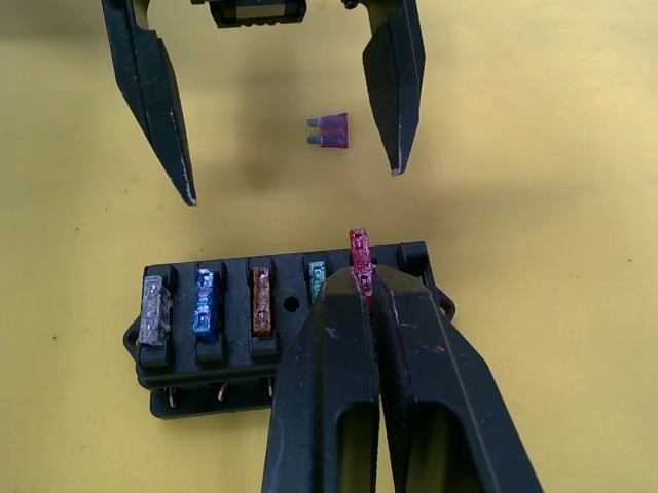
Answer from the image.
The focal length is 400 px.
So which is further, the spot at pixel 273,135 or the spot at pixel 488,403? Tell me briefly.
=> I think the spot at pixel 273,135.
